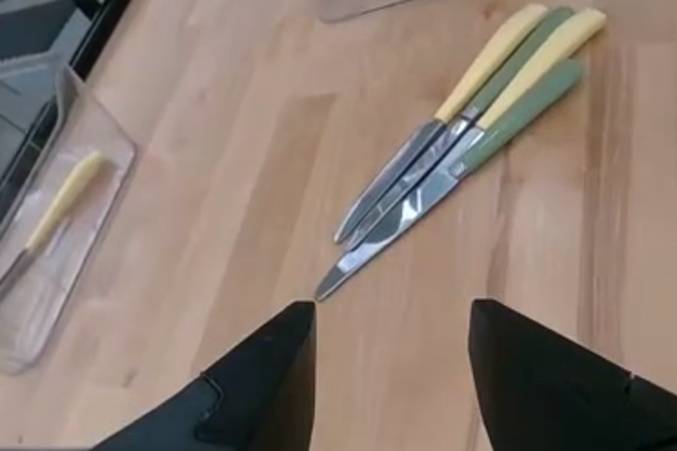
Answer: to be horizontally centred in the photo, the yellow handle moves left.
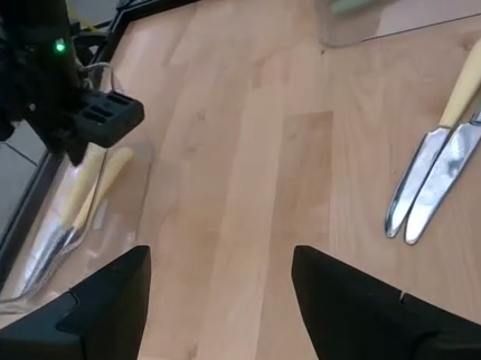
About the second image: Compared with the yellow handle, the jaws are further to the right in the image.
